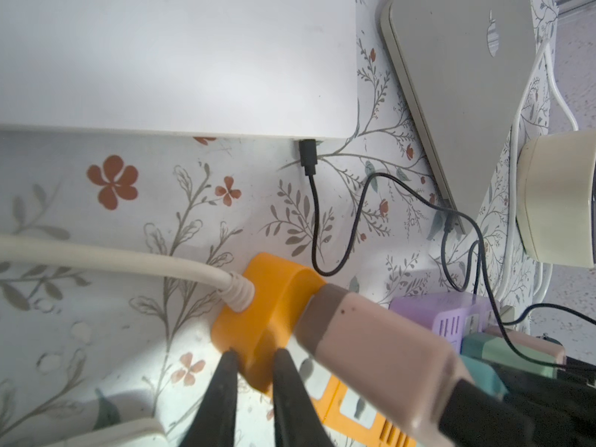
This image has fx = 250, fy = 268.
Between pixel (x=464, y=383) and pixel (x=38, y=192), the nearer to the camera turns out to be pixel (x=38, y=192).
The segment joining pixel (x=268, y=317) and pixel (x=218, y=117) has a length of 6.6 cm.
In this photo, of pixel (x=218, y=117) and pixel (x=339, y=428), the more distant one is pixel (x=339, y=428).
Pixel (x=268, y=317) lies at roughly 8.9 cm from the camera.
